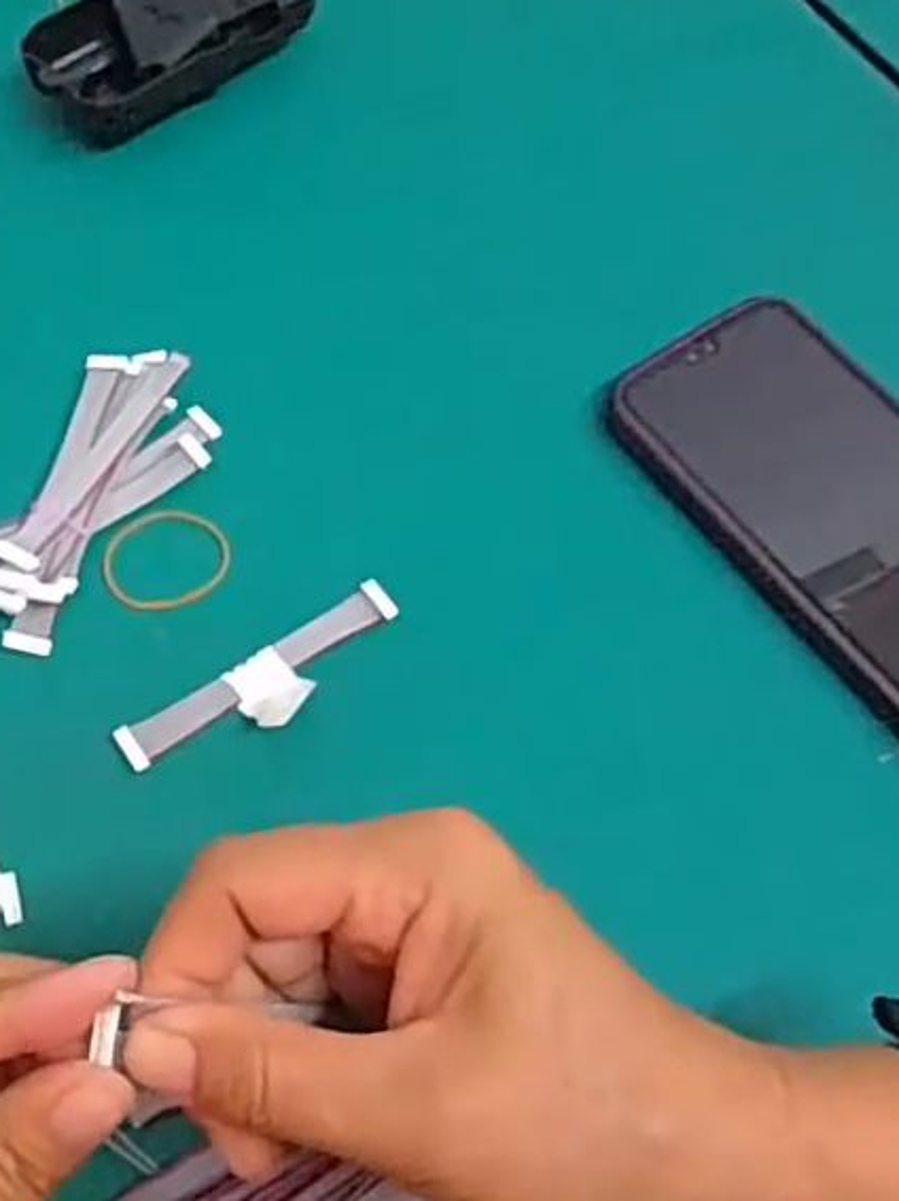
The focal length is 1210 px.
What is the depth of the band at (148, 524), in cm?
36.7
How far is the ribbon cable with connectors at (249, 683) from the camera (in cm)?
34.6
